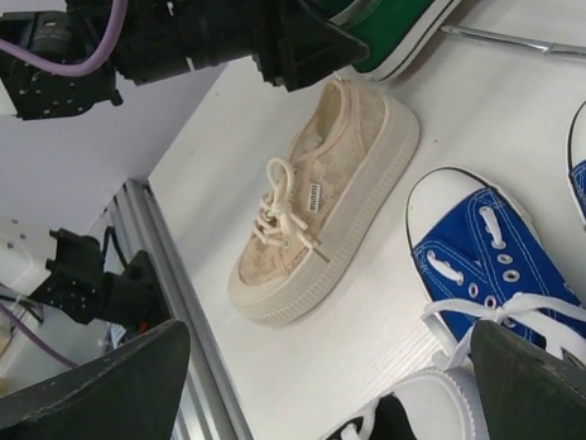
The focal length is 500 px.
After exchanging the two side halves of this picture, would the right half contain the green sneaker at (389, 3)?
No
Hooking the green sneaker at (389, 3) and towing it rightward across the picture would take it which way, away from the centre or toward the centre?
Away from the centre
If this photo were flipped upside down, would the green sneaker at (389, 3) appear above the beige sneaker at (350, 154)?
No
